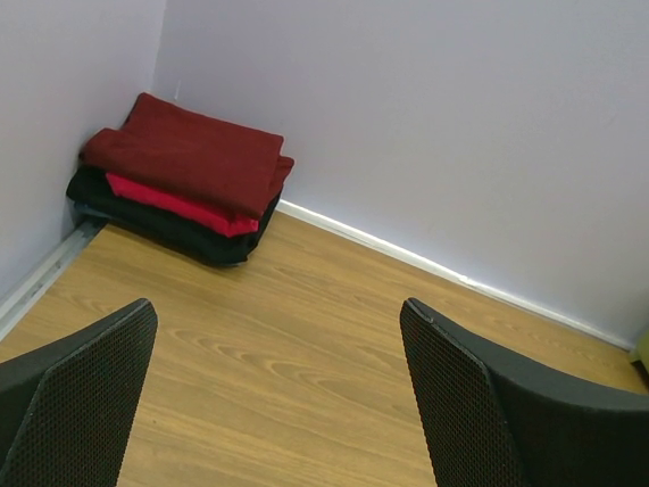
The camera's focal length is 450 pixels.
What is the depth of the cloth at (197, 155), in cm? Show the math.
Real size ≈ 20.5 cm
Endpoints: (120, 131), (271, 179)
Apparent size = √((271 - 120)² + (179 - 131)²) = 158 px
Depth = focal length · real size / apparent size = 450 · 20.5 / 158 = 58.4 cm
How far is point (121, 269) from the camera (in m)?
0.53
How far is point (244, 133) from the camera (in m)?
0.65
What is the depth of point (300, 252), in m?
0.68
